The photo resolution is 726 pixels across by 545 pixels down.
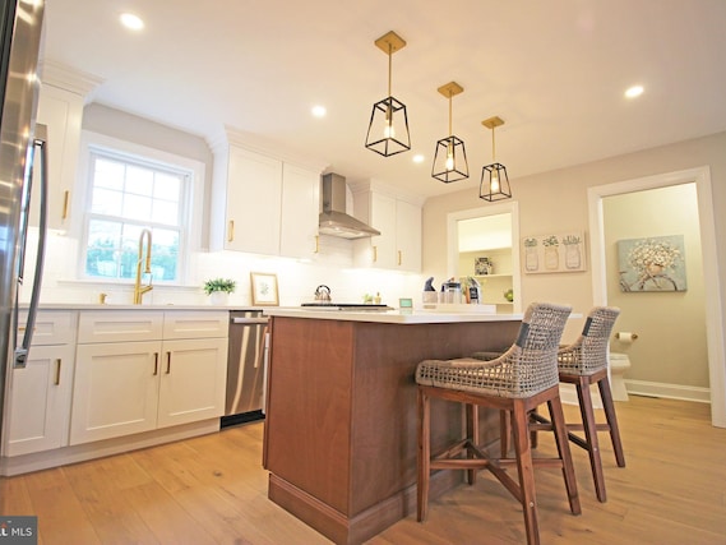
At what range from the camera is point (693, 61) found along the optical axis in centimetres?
244

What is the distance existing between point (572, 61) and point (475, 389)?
2.20m

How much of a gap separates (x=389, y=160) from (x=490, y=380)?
3121 millimetres

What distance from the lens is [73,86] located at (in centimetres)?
258

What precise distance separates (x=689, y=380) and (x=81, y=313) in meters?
5.82

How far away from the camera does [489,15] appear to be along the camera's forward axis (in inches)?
81.1

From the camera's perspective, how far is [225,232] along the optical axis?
336 cm

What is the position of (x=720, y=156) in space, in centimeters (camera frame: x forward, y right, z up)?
(341, 315, 102)

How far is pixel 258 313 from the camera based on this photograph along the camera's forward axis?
124 inches

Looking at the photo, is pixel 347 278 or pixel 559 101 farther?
pixel 347 278

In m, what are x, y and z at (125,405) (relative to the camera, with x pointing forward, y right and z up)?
(2.43, -1.53, -0.86)

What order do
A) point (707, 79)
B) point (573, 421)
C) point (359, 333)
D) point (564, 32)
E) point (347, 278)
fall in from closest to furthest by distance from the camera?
point (359, 333), point (564, 32), point (707, 79), point (573, 421), point (347, 278)

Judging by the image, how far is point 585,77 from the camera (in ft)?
8.53

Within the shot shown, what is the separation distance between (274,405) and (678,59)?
10.4ft

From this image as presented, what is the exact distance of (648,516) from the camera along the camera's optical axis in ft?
5.75

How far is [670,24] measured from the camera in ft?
6.97

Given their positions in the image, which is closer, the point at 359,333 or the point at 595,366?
the point at 359,333

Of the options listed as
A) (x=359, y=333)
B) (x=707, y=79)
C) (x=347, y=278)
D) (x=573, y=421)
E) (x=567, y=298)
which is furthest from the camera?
(x=347, y=278)

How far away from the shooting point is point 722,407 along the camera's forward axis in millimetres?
3208

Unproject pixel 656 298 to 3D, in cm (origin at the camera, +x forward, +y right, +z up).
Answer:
(456, 347, -30)

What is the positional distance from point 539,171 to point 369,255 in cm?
219

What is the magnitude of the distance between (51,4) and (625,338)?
5.78 metres

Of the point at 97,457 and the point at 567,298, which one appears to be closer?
the point at 97,457
